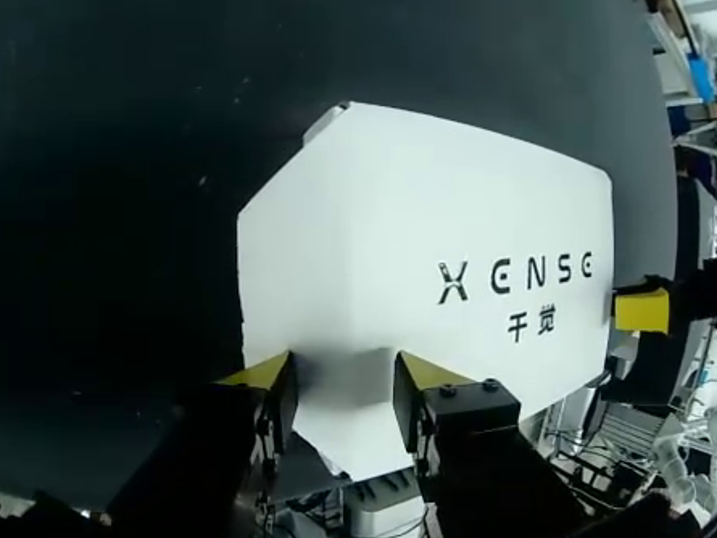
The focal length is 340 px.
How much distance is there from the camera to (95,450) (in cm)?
11.1

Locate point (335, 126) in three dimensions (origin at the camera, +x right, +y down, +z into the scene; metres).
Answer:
(-0.007, -0.048, 0.108)

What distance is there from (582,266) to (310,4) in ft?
0.686

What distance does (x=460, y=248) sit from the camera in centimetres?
13.0

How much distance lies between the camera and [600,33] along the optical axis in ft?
0.832

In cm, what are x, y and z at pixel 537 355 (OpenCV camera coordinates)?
(9.5, 4.8, 15.9)

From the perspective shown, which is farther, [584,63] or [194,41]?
[584,63]

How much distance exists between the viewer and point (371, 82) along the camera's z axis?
0.483ft

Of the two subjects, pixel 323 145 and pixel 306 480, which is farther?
pixel 306 480

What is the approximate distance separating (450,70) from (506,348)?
15.3 centimetres

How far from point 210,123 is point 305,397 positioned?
117mm

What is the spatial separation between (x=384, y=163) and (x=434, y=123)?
2.8 centimetres

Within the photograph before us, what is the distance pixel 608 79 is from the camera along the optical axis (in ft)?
0.845

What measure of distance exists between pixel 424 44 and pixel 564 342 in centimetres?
18.8

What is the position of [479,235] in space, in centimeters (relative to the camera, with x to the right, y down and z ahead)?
(5.0, -1.3, 13.4)

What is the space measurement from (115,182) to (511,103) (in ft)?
0.746

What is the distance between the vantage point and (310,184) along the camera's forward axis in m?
0.114

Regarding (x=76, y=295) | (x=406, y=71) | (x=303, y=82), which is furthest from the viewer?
(x=406, y=71)

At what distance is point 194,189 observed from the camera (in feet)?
0.399

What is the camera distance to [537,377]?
16.2cm

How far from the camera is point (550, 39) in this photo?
8.11 inches

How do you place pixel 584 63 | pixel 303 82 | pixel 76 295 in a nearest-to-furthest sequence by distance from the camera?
1. pixel 76 295
2. pixel 303 82
3. pixel 584 63

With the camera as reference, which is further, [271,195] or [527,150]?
[527,150]
